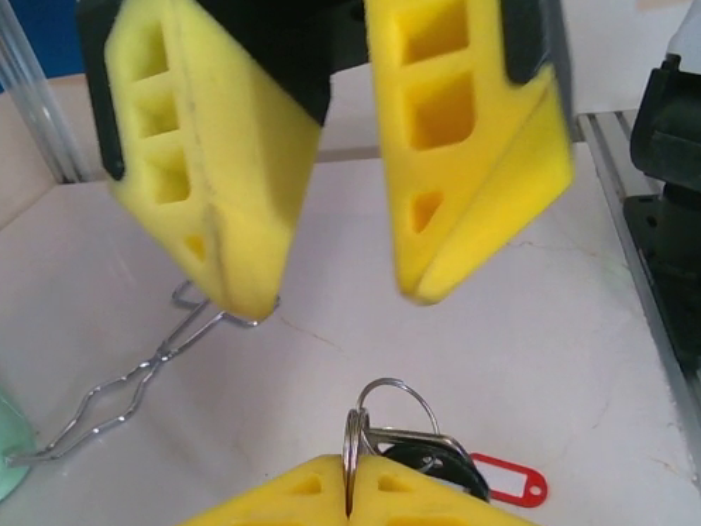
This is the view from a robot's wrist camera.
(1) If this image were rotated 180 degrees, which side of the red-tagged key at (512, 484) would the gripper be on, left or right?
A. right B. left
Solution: A
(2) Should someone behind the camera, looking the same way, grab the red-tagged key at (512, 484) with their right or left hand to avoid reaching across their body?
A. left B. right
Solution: B
